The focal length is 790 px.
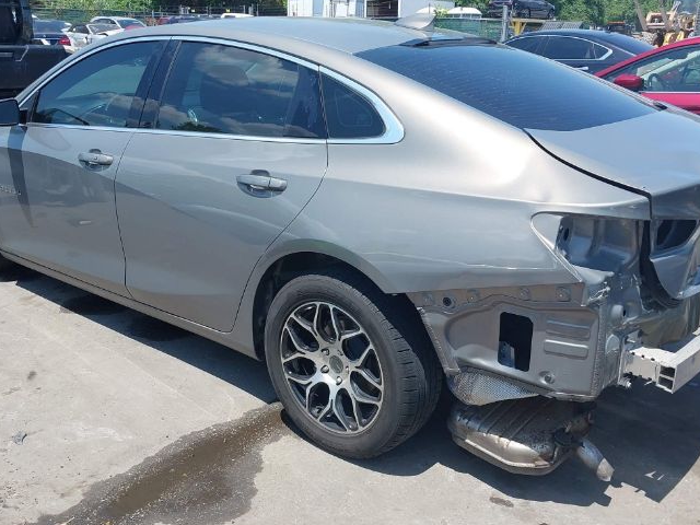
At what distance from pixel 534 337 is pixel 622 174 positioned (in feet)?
2.12

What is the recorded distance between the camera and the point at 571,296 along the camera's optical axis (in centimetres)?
259

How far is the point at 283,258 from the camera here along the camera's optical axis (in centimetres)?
337

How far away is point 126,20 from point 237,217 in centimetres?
3208

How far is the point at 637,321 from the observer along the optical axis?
2.77 metres

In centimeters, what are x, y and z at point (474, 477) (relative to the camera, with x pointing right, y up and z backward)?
(52, -90, -328)

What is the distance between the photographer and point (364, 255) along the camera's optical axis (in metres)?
2.99

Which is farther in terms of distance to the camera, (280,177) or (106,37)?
(106,37)

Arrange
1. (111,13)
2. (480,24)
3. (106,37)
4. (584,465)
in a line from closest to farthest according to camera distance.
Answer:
(584,465)
(106,37)
(480,24)
(111,13)

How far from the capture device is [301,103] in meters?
3.39

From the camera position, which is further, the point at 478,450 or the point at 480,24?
the point at 480,24

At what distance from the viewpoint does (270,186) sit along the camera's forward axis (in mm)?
3317

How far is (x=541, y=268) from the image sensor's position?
8.54 ft

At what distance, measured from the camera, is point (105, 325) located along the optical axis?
480 cm

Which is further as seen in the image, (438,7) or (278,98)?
(438,7)

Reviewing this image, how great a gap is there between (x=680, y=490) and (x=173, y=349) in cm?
271

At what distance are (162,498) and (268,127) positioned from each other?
1.62 meters

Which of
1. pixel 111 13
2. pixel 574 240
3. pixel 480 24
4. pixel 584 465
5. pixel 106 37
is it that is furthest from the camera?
pixel 111 13

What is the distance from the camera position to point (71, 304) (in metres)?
5.12

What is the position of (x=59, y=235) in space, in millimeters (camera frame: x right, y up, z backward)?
(-1649, 152, -4469)

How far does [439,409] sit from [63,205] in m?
2.32

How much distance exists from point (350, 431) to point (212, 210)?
1148 millimetres

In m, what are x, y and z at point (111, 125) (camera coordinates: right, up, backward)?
(-1.25, 0.72, -4.12)
